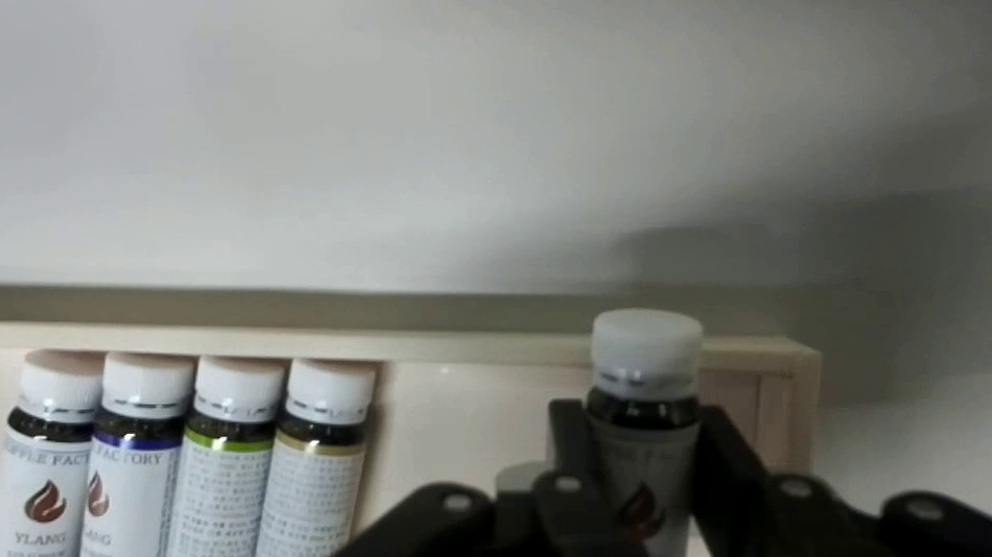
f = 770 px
A gripper closing on the white cap needs an opening of about 2 centimeters.
The distance from the camera to the white cap is 16 centimeters.
